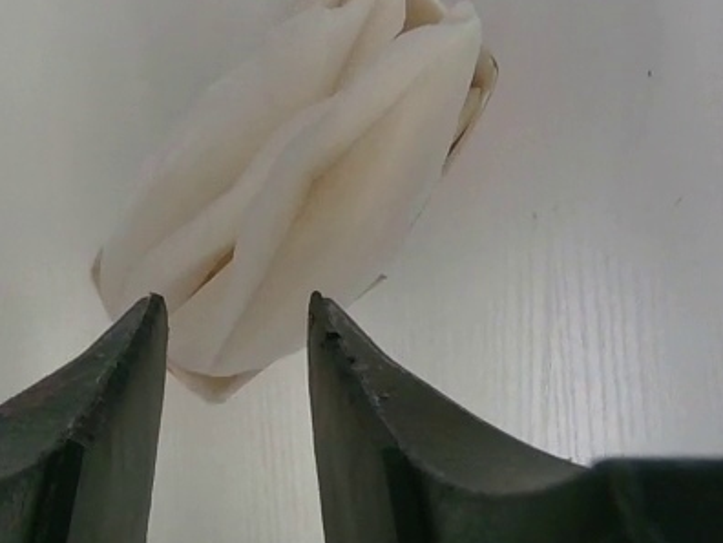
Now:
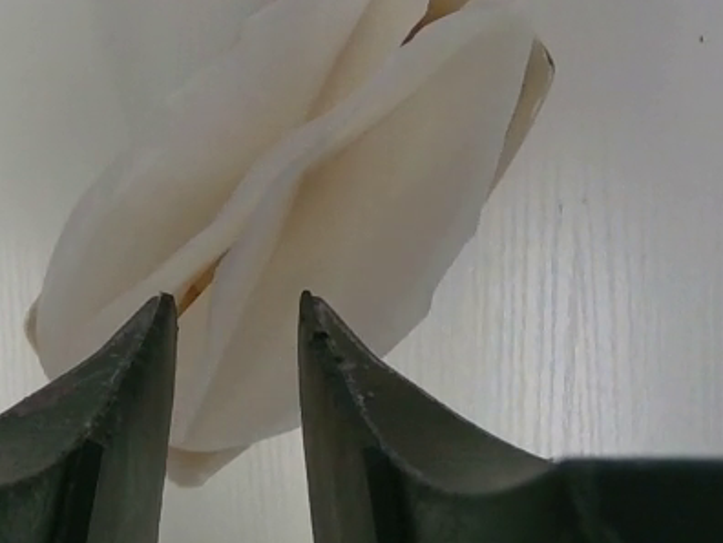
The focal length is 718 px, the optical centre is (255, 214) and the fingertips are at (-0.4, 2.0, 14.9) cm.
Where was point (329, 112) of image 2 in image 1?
[329, 99]
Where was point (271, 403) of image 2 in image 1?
[277, 336]
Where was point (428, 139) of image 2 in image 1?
[399, 129]
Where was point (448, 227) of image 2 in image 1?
[412, 197]
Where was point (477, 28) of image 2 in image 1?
[438, 39]
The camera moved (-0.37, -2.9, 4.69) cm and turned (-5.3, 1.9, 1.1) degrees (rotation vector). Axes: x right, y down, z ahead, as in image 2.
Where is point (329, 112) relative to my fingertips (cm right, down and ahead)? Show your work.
In image 1: (329, 99)
Lens distortion: small
Without the rotation = (329, 99) rotated by (5.3, -1.9, -1.1) degrees = (303, 29)
Disparity in y = 29 − 112 = -83 px
Pixels from centre = 29 − 214 = -185 px
Depth = (focal length × move down − pixels from centre × move ahead) ÷ disparity = (718 × (-2.9) − (-185) × 4.69) ÷ (-83) = (-2082.2 − (-867.65)) ÷ (-83) = -1214.55 ÷ (-83) = 14.6 cm
Right of the camera = (x − centre x) × depth ÷ focal length = (329 − 255) × 14.6 ÷ 718 = 1.5 cm
Down from the camera = (y − centre y) × depth ÷ focal length = (112 − 214) × 14.6 ÷ 718 = -2.1 cm
Offset = (right, down, depth) − fingertips = (1.5, -2.1, 14.6) − (-0.4, 2.0, 14.9) = (1.9, -4.1, -0.3) cm
Between the fingers? no
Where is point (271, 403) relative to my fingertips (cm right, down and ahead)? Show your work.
In image 1: (277, 336)
Lens distortion: small
Without the rotation = (277, 336) rotated by (5.3, -1.9, -1.1) degrees = (255, 268)
Disparity in y = 268 − 403 = -135 px
Pixels from centre = 268 − 214 = 54 px
Depth = (focal length × move down − pixels from centre × move ahead) ÷ disparity = (718 × (-2.9) − 54 × 4.69) ÷ (-135) = (-2082.2 − 253.26) ÷ (-135) = -2335.46 ÷ (-135) = 17.3 cm
Right of the camera = (x − centre x) × depth ÷ focal length = (271 − 255) × 17.3 ÷ 718 = 0.4 cm
Down from the camera = (y − centre y) × depth ÷ focal length = (403 − 214) × 17.3 ÷ 718 = 4.6 cm
Offset = (right, down, depth) − fingertips = (0.4, 4.6, 17.3) − (-0.4, 2.0, 14.9) = (0.8, 2.6, 2.4) cm
Between the fingers? no
